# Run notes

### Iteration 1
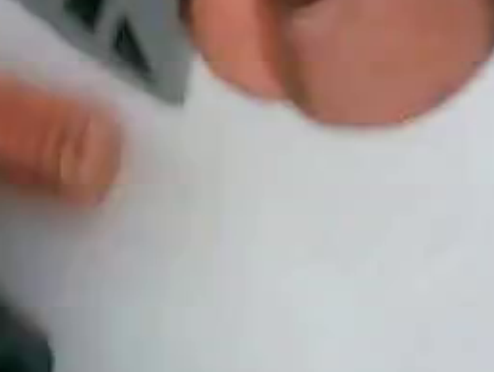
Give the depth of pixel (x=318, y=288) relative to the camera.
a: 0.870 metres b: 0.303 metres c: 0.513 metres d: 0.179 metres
d

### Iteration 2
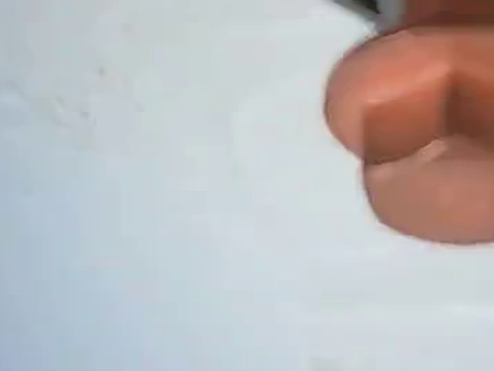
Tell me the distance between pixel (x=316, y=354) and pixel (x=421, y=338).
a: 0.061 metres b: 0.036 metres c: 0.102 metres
a
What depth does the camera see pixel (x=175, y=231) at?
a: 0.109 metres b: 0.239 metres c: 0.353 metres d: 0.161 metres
c

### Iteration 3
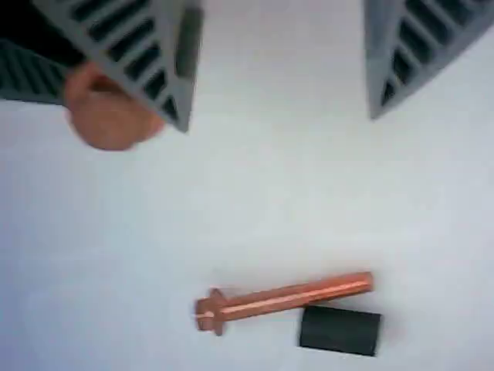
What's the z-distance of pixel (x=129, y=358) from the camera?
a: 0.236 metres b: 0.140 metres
a
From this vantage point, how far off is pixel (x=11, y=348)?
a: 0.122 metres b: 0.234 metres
b
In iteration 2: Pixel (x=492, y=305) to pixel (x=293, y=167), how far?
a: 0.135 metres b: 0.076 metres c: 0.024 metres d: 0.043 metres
a
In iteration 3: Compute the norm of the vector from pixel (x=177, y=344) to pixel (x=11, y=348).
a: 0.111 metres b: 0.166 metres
a
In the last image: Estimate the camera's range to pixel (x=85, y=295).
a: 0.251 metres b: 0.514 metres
a
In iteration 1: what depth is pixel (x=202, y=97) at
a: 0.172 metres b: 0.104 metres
a
